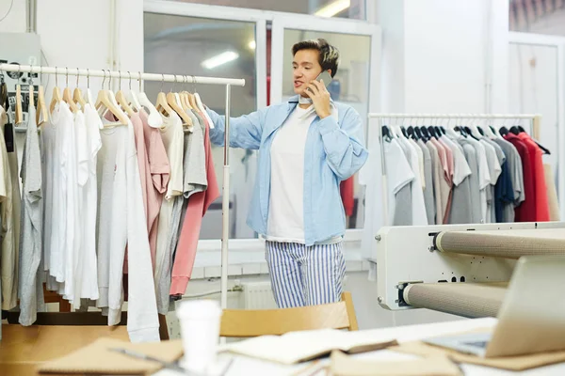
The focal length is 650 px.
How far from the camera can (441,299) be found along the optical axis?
2.07 meters

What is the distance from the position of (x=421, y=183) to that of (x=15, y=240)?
2009 millimetres

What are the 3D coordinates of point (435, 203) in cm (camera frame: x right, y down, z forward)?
(81, 8, 343)

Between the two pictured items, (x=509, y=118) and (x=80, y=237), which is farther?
(x=509, y=118)

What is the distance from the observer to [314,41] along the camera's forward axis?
108 inches

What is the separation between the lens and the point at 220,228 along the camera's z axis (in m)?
3.84

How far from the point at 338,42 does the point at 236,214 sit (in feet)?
4.21

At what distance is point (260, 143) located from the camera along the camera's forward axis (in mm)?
2867

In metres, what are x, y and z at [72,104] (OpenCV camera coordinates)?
(-0.78, -0.31, 2.39)

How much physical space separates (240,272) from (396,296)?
149 cm

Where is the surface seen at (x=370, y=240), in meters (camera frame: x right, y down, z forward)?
(0.49, 0.29, 3.62)

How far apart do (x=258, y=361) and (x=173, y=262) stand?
4.31 ft

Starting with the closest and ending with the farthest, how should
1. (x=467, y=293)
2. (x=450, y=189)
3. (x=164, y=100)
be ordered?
1. (x=467, y=293)
2. (x=164, y=100)
3. (x=450, y=189)

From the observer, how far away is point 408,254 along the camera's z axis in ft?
7.45

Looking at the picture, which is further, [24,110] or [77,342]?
[24,110]

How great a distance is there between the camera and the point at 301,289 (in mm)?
2652

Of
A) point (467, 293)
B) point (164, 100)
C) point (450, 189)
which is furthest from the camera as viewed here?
point (450, 189)

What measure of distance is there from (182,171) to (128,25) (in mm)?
1358

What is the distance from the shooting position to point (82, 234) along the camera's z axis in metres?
2.29

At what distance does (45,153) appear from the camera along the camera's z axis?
2383 mm

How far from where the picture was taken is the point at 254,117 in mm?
2863

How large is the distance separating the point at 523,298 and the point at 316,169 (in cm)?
159

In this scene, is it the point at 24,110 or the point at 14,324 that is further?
the point at 24,110
